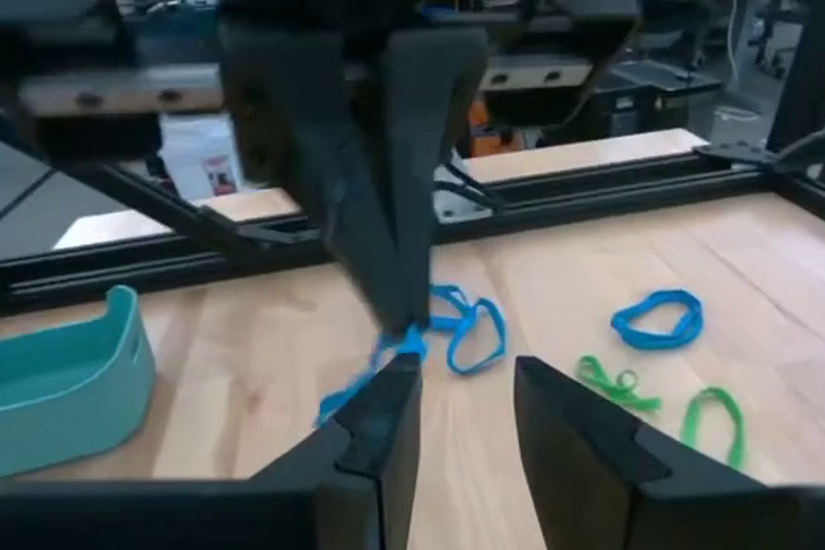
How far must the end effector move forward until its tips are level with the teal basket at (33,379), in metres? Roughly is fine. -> Close to 0.21 m.
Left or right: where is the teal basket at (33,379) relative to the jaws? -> For the teal basket at (33,379), it's left.
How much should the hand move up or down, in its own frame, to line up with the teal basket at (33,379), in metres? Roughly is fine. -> Move 0.13 m down.
